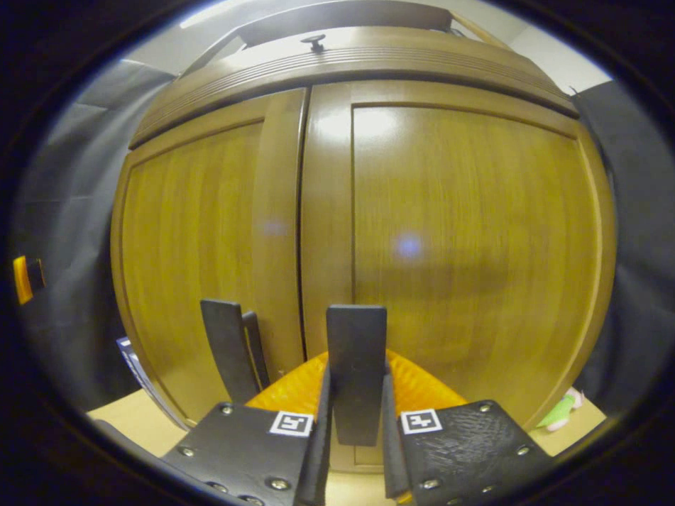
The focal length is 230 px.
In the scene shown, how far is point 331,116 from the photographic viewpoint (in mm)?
134

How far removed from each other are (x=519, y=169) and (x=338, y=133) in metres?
0.13

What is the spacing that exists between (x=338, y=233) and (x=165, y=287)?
0.18 meters

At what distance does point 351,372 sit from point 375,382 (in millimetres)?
15

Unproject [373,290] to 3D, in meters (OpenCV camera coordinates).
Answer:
(0.023, 0.027, 0.139)

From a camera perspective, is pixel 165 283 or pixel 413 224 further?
pixel 165 283

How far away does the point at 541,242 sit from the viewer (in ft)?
0.38

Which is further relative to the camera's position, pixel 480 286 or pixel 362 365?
pixel 480 286

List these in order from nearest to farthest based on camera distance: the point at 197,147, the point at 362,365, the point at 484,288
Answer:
the point at 362,365 → the point at 484,288 → the point at 197,147

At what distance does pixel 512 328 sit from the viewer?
0.12 metres

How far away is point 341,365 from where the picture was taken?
10.5 centimetres

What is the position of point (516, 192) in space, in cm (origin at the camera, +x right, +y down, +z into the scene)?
(12.1, -4.9, 11.5)

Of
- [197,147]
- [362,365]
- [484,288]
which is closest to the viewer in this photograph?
[362,365]

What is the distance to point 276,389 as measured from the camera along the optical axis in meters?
0.09

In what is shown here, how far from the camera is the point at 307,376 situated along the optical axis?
0.345 ft

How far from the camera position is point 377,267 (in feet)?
0.45

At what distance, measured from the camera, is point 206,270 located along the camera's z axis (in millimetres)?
163

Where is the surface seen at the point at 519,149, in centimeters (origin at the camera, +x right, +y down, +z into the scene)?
(13.2, -8.9, 11.0)

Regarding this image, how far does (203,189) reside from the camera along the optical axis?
0.16 m

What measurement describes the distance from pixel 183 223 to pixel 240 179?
0.232 feet

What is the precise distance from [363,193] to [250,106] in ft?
0.44

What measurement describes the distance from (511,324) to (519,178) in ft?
0.40
